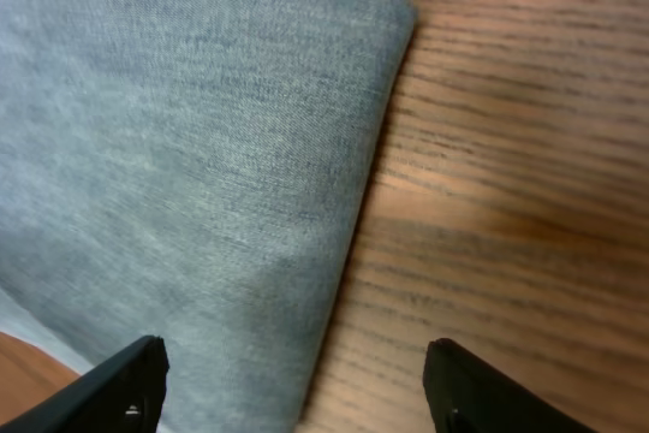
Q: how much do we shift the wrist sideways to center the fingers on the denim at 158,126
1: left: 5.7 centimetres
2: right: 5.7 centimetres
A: 1
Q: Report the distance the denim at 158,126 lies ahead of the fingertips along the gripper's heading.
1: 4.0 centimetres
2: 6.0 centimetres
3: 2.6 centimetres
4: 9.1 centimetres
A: 4
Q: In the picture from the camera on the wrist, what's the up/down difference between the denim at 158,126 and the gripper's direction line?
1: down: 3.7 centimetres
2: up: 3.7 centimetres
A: 2
